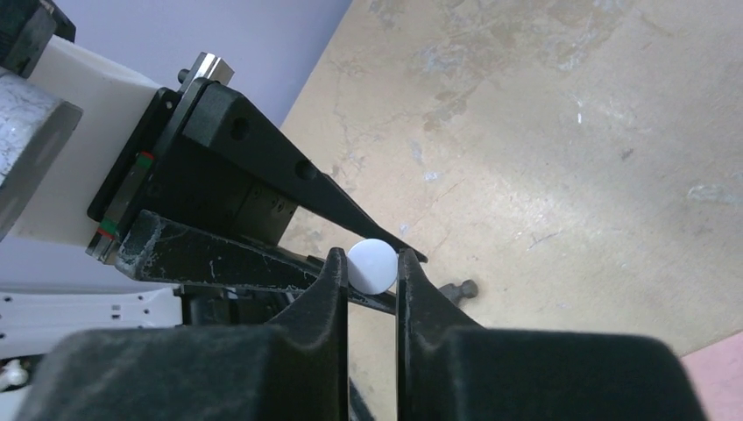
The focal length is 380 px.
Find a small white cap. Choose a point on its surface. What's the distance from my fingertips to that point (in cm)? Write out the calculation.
Where the fingertips would meet: at (373, 283), depth: about 14.8 cm
Small white cap: at (372, 256), depth: about 13.7 cm
Forward = object depth - fingertip depth = 13.7 - 14.8 = -1.1 cm
Right of the fingertips: about 0.0 cm
Down from the fingertips: about -1.1 cm
Straight-line distance = sqrt(forward^2 + right^2 + down^2) = sqrt((-1.1)^2 + 0.0^2 + (-1.1)^2) = 1.6 cm
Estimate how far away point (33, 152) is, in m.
0.076
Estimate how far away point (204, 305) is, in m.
0.472
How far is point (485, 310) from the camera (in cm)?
36.6
